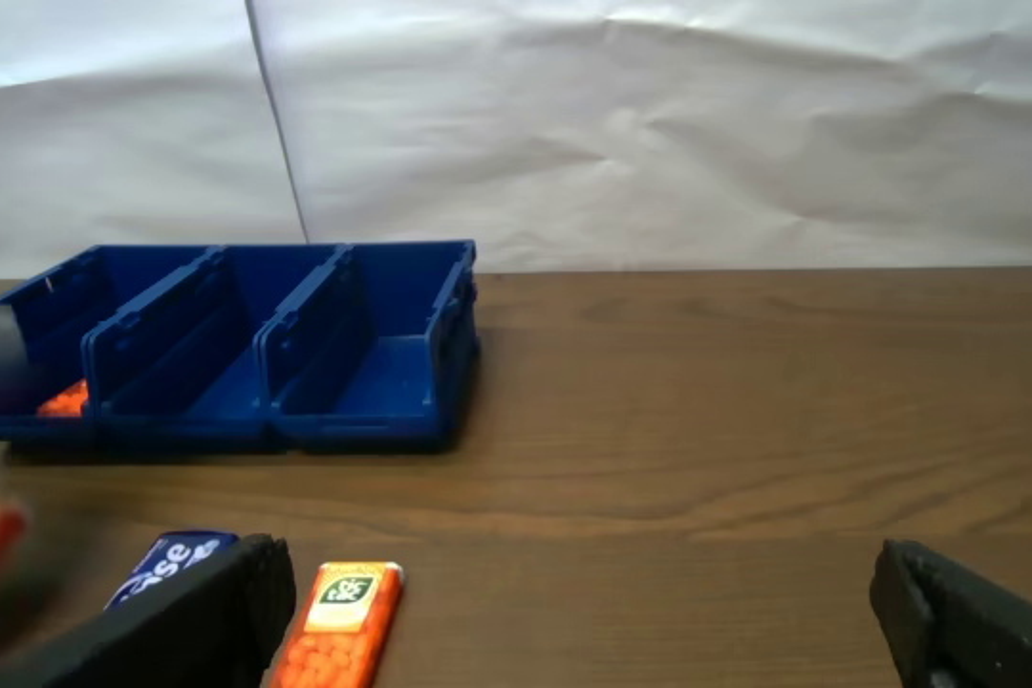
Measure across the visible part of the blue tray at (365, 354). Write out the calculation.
True size ≈ 29.4 cm
Opposite edges: (28, 351), (477, 343)
Size in the image = √((477 − 28)² + (351 − 343)²) = 449 px
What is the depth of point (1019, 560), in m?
0.306
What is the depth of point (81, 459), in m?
0.383
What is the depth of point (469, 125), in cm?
54.1
